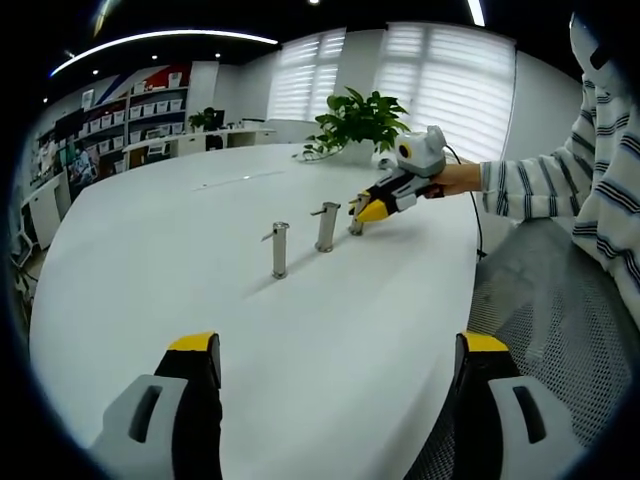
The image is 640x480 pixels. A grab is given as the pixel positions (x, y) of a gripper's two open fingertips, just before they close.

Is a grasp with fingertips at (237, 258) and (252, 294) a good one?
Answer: No

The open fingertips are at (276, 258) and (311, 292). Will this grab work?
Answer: No

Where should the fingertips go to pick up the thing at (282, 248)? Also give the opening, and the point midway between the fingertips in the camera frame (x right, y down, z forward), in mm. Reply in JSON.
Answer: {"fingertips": [[265, 247], [292, 254]], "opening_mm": 30, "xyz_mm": [-58, 6, 216]}

